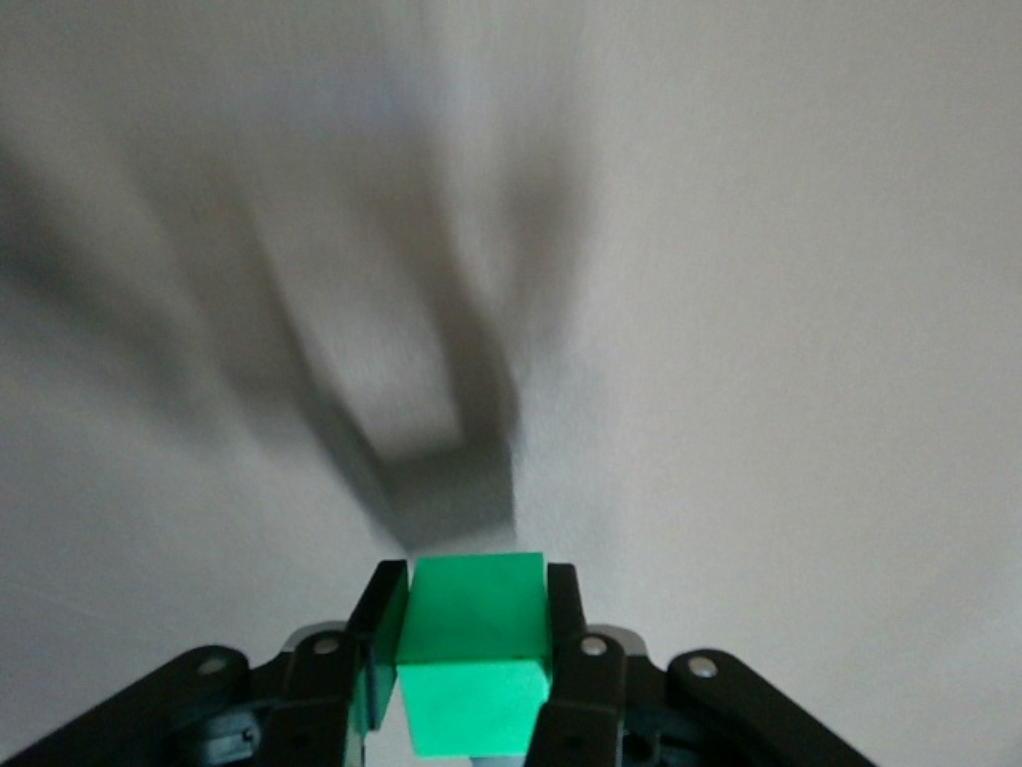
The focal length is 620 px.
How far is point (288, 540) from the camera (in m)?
0.186
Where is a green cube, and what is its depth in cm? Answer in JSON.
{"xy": [473, 651], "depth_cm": 12.6}
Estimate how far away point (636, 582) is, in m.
0.219
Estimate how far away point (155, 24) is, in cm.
11.4
